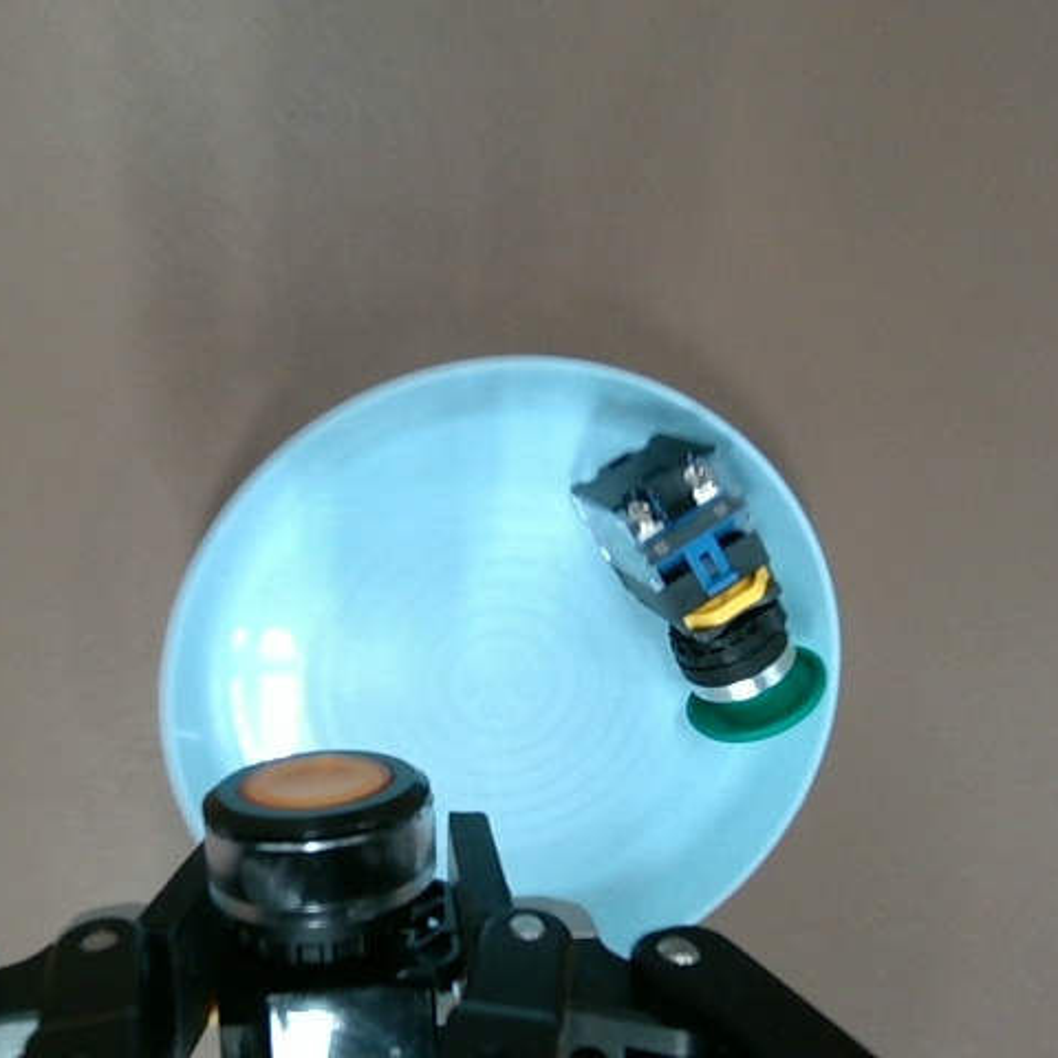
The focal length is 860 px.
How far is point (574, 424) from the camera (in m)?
0.223
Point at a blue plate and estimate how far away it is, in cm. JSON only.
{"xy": [404, 594], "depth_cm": 23.4}
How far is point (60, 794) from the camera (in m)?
0.241
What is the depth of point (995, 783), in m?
0.270
